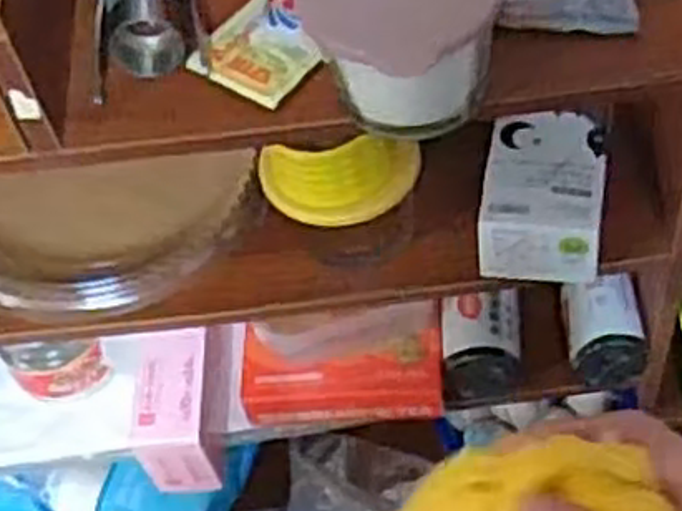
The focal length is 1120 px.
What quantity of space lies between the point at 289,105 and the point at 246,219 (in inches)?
5.59

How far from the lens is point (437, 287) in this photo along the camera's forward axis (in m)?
0.743

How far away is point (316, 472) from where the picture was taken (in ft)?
2.928

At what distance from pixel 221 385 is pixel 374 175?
25.8cm

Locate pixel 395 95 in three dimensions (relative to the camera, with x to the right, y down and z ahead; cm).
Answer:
(2.8, -7.8, 54.7)

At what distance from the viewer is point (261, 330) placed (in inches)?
30.30

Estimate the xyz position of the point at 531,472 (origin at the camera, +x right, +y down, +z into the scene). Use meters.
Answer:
(0.059, 0.067, 0.342)

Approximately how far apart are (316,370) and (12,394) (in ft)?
0.800

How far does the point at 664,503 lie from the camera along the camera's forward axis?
0.342 m

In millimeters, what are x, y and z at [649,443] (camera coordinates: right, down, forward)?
(99, 61, 349)

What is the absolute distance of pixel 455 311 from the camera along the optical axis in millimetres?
809

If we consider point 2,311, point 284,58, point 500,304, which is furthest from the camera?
point 500,304

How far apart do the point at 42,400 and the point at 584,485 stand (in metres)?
0.596

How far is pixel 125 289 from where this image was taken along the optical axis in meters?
0.738

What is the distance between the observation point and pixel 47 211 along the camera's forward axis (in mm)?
745

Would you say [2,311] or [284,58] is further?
[2,311]

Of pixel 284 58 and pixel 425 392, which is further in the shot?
pixel 425 392

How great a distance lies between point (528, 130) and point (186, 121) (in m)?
0.223

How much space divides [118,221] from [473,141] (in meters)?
0.232

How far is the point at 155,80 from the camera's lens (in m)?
0.587

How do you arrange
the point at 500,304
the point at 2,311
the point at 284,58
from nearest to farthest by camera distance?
the point at 284,58 → the point at 2,311 → the point at 500,304

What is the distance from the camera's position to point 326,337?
77.6 cm
